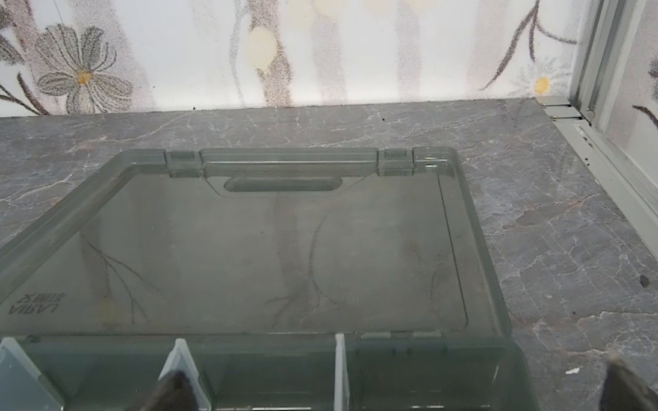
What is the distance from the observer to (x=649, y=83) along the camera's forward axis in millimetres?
372

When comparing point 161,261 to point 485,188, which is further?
point 485,188

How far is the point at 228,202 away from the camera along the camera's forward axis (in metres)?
0.35

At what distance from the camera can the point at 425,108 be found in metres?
0.45

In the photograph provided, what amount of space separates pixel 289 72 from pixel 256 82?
0.132 ft

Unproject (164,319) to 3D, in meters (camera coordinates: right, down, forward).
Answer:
(-0.098, 0.064, 0.275)

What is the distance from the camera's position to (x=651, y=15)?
1.146 feet

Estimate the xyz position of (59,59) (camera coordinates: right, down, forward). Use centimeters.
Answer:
(-28.6, -15.0, 47.3)

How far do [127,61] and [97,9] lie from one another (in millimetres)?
52

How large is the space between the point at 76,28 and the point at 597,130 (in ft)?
1.90

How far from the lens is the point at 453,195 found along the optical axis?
32.8cm

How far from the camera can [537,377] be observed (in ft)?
0.71

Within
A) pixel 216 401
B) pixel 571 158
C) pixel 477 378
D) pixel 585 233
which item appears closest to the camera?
pixel 477 378

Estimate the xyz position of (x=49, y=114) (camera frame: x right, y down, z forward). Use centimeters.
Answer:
(-31.6, -10.1, 51.3)

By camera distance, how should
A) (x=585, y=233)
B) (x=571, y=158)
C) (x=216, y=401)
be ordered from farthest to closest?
(x=571, y=158)
(x=585, y=233)
(x=216, y=401)

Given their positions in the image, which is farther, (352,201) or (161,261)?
(352,201)

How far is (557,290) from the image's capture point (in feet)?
0.83

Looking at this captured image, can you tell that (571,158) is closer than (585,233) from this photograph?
No

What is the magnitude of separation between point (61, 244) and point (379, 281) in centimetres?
23.7

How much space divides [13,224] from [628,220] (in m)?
0.48

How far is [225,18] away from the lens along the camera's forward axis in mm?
425

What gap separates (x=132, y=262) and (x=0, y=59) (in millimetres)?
326

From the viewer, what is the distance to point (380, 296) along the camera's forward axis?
0.871 feet
